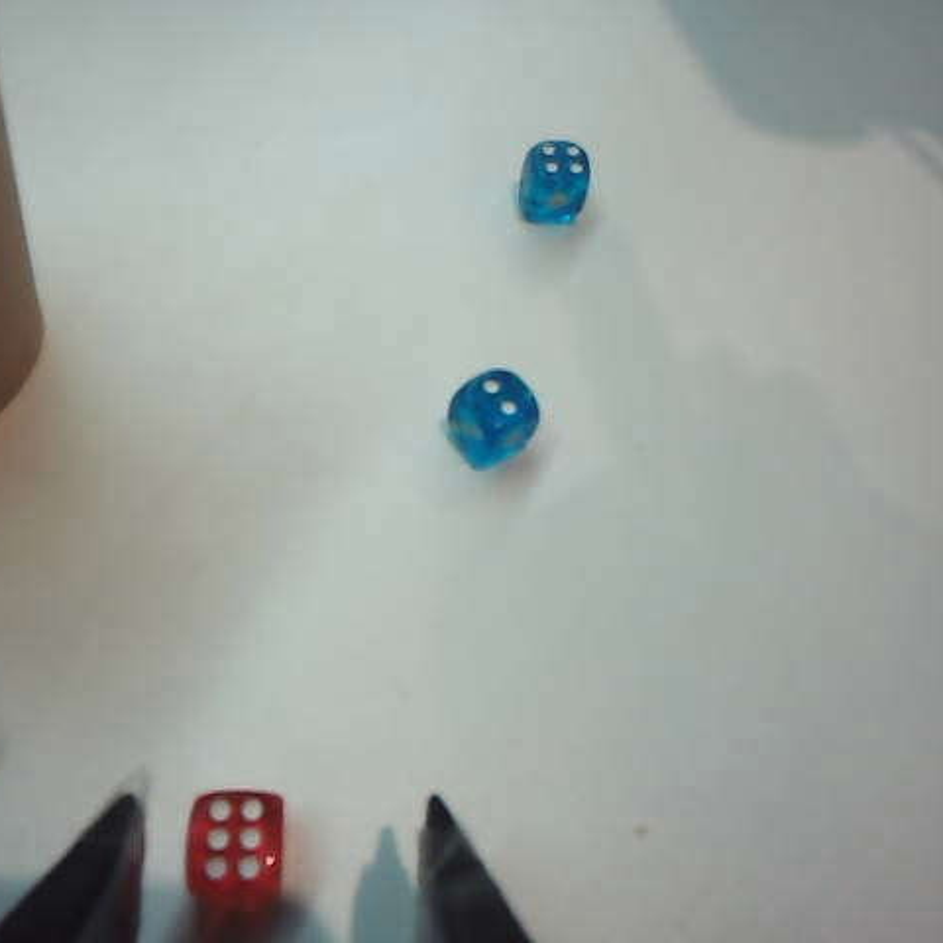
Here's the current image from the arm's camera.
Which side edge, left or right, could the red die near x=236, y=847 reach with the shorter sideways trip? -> left
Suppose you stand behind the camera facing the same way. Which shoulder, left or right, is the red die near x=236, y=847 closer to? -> left
